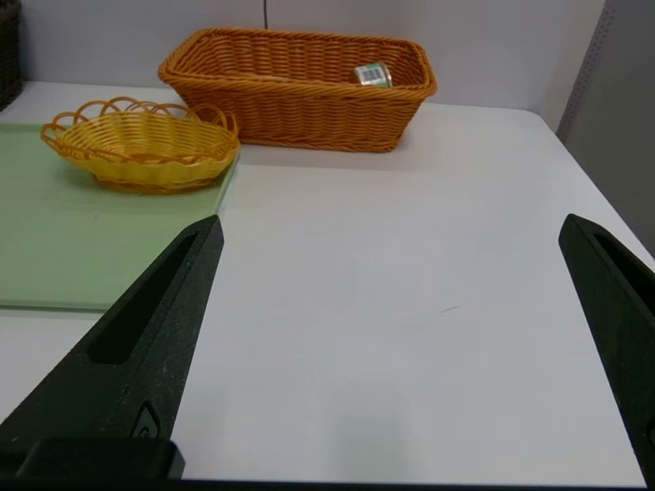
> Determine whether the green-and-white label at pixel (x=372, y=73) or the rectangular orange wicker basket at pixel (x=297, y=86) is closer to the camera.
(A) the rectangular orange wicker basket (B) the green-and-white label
A
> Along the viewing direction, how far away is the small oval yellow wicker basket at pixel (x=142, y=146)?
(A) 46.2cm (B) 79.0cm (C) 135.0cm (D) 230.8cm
A
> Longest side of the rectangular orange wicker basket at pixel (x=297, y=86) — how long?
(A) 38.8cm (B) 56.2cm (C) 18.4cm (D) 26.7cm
D
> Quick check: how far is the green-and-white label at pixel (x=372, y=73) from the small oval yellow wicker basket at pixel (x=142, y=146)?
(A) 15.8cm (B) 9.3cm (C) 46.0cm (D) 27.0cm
D
